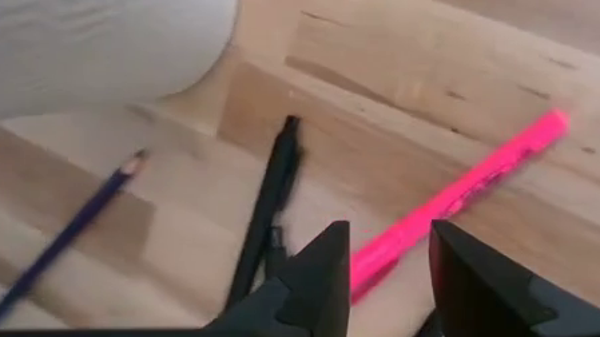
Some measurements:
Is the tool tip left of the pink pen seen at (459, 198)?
yes
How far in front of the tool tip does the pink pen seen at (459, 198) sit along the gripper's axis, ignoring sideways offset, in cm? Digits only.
6.4
